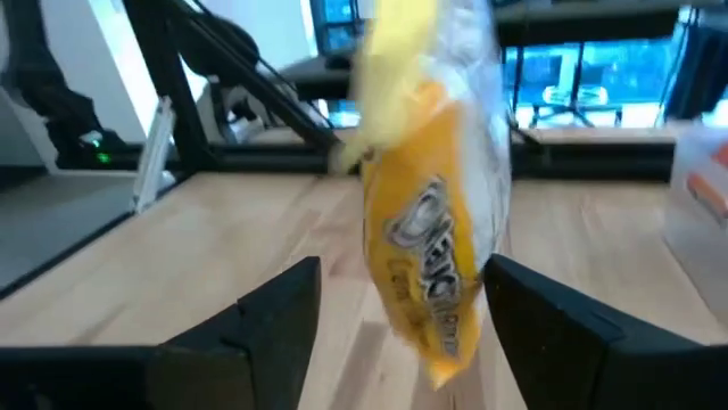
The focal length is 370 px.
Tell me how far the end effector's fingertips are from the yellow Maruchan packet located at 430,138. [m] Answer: 0.038
